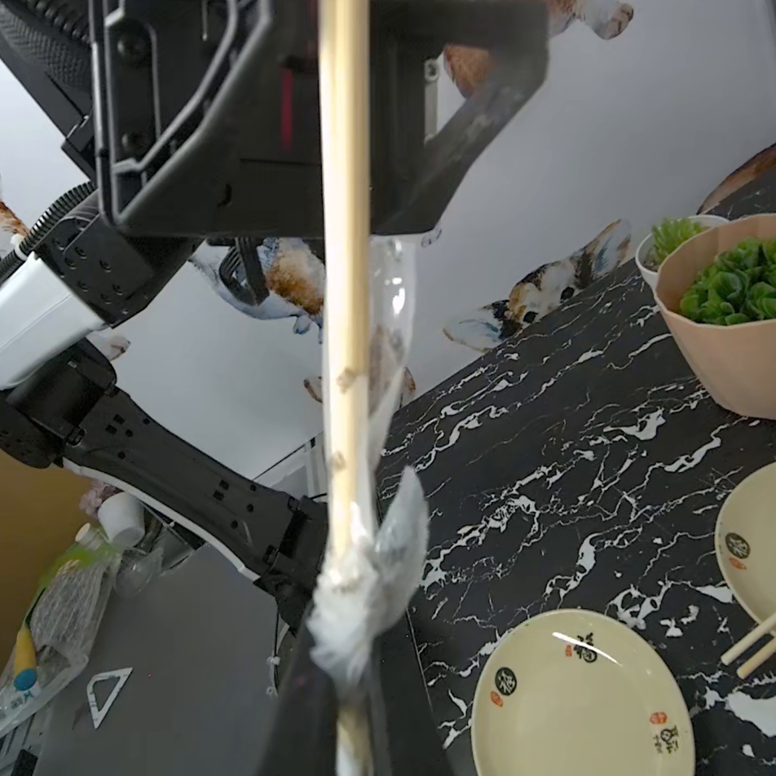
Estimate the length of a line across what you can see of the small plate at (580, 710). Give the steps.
Actual size ≈ 14.8 cm
Opposite edges: (473, 703), (684, 703)
Size in the image = 684 - 473 = 211 px
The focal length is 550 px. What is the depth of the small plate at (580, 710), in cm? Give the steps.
Depth = focal length × actual size / size in the image = 550 × 14.8 / 211 = 38.6 cm
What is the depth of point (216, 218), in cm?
14.2
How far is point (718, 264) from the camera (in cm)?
45.9
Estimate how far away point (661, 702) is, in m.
0.369
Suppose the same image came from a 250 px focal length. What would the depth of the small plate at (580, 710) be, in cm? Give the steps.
Depth = focal length × actual size / size in the image = 250 × 14.8 / 211 = 17.5 cm
